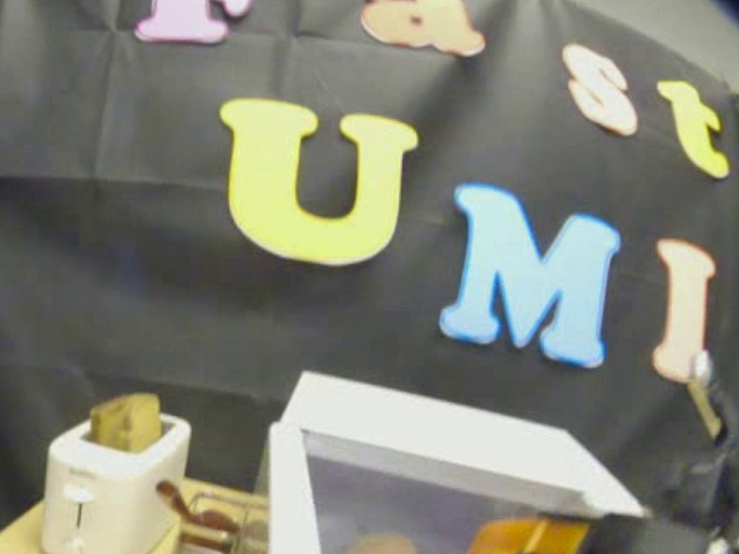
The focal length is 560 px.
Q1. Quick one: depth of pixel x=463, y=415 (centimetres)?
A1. 79.4

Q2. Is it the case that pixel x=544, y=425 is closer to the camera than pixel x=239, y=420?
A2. nope

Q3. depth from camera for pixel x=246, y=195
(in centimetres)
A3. 98.7

